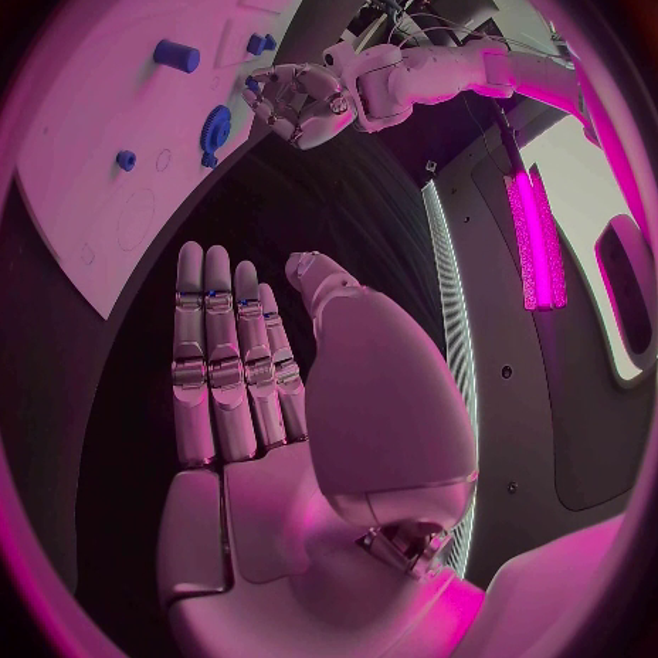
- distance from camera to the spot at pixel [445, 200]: 89.4 in
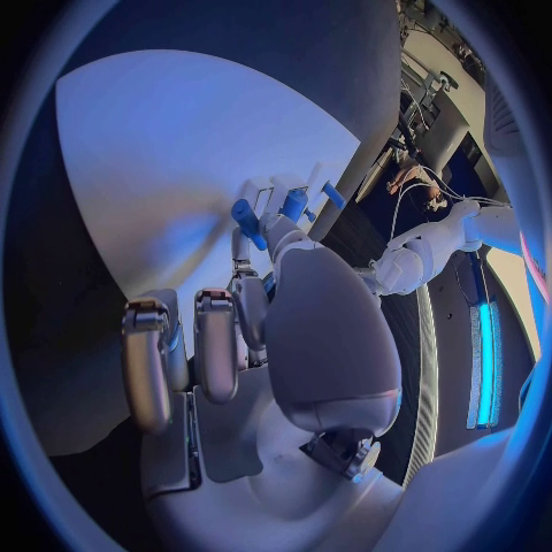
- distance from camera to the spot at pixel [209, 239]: 5.0 in
